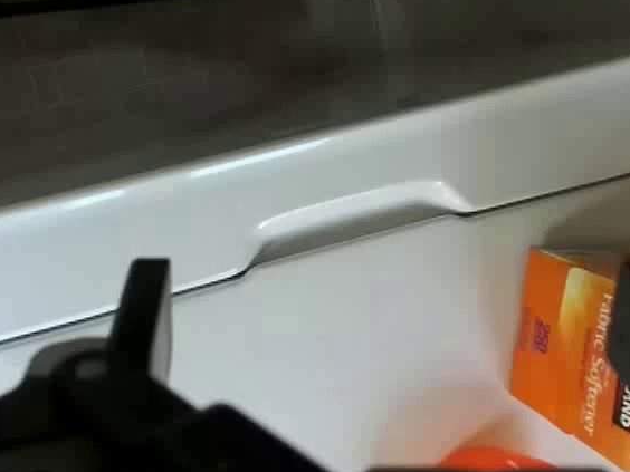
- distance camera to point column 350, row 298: 22in.
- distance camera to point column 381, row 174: 22in.
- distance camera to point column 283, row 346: 22in.
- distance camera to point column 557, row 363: 21in.
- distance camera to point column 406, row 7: 53in.
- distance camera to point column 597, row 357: 20in.
